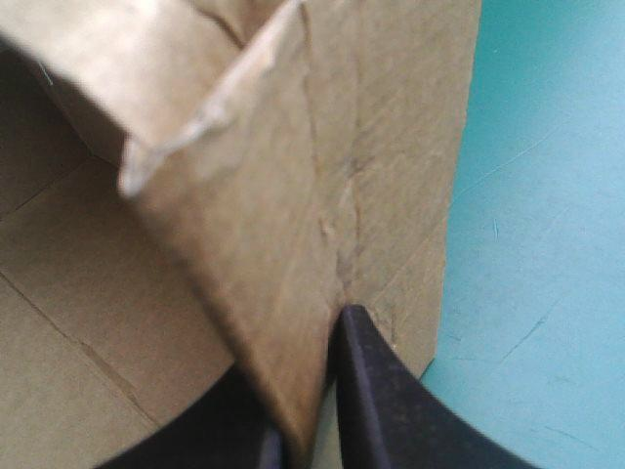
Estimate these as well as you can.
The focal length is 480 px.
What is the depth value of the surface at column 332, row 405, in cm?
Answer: 10.7
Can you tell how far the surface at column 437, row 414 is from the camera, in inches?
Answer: 2.9
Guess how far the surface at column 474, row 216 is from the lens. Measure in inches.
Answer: 10.0
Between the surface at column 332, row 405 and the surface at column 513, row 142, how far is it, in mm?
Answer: 218
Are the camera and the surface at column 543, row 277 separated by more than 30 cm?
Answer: no
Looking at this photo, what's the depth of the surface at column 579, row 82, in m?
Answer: 0.290
